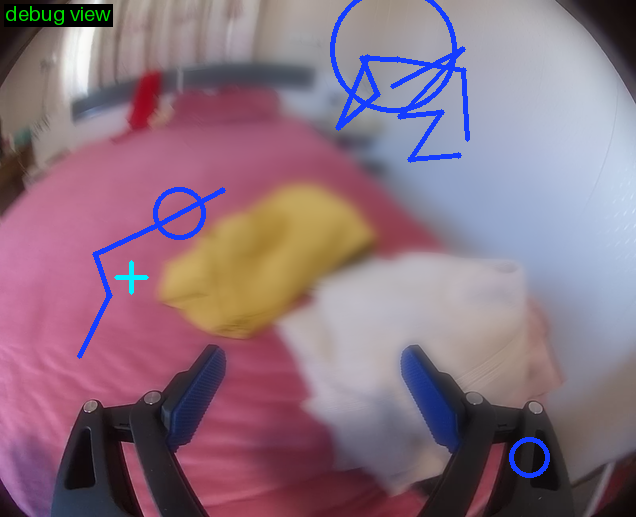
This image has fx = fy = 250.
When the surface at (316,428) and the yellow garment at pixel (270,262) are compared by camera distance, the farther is the yellow garment at pixel (270,262).
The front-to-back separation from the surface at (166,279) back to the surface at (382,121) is 1.233 m.
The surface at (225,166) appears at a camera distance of 0.670 m.
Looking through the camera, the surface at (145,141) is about 0.886 m away.
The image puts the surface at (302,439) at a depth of 0.220 m.
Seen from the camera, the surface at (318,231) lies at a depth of 0.352 m.
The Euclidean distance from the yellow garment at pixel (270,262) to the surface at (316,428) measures 0.222 m.
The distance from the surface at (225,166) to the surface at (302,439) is 0.737 m.
